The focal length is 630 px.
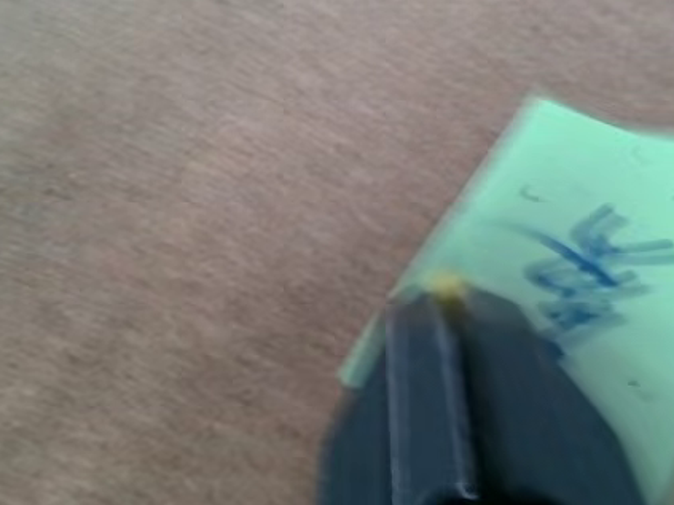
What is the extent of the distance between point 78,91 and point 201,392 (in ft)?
0.332

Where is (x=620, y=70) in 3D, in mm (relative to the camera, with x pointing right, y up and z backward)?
(61, 39, -133)

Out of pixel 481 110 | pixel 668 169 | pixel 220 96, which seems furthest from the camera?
pixel 220 96

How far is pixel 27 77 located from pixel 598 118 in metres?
0.149

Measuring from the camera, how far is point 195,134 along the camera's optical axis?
148 mm

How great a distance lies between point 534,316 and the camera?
10.1 cm

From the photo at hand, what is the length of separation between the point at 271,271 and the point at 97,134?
0.219 feet

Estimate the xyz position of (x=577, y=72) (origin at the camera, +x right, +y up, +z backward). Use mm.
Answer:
(53, 40, -135)

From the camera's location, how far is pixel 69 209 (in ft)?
0.464

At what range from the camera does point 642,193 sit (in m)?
0.111

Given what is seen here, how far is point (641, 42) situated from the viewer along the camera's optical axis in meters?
0.137

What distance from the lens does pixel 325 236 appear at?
4.79 inches

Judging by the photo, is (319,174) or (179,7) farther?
(179,7)

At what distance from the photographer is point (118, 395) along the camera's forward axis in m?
0.109

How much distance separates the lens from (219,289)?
11.9cm

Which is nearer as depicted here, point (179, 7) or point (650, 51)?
point (650, 51)

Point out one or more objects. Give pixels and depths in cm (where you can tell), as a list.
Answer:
- note (626, 295): 9.9 cm
- yellow pin (443, 285)

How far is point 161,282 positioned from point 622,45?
11.2cm
